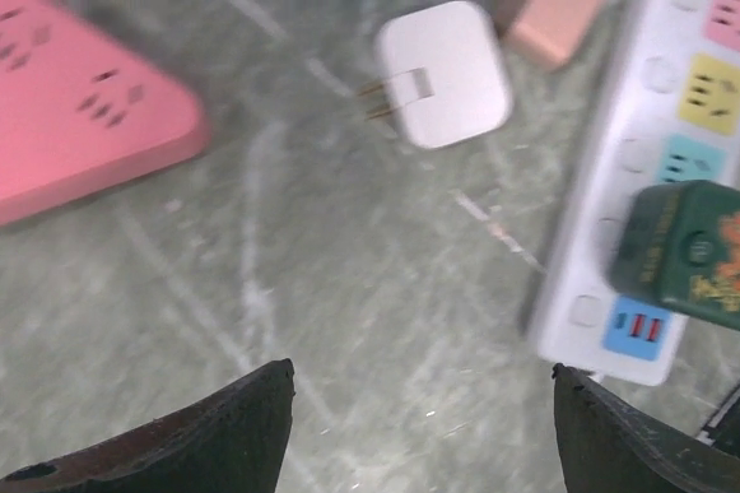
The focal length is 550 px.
[request] Were the wrist camera rolled upside down about its lens axis, would the dark green cube-shaped plug show up to the left or right of the pink adapter at column 46, row 115?
[reply] left
[request] Suppose a check flags an error unless the pink adapter at column 46, row 115 sits left of the gripper from the camera's view. Would the check pass?
[reply] yes
[request] If the camera were rotated 180 degrees about its viewing axis, would the dark green cube-shaped plug appear to the right of the gripper?
[reply] no
